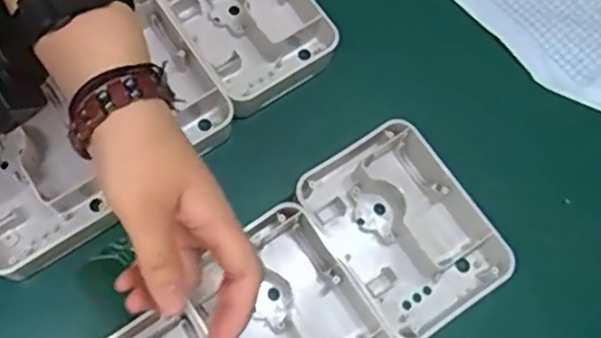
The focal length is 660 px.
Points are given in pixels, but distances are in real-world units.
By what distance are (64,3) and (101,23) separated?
0.020 metres

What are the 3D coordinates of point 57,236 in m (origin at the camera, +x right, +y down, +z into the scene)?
(-0.174, 0.048, 0.462)

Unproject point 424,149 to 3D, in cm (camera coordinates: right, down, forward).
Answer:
(8.3, -1.5, 46.6)

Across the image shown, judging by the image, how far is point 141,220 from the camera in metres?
0.303

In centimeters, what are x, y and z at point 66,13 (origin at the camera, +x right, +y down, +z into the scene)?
(-11.5, -7.6, 30.9)

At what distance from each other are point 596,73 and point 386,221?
0.665 ft

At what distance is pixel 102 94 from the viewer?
0.301 m

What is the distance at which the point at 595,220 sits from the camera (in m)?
0.500

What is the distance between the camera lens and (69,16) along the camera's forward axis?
309mm

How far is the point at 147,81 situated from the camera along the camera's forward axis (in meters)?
0.306

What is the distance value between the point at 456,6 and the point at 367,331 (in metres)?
0.268

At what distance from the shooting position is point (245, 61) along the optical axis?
51.0 cm

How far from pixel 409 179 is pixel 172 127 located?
0.758 feet

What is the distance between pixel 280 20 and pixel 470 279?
0.809 feet

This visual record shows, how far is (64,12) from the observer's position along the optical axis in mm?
308

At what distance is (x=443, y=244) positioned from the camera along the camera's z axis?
494mm

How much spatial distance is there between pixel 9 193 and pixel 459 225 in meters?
0.324

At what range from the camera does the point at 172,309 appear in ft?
0.982
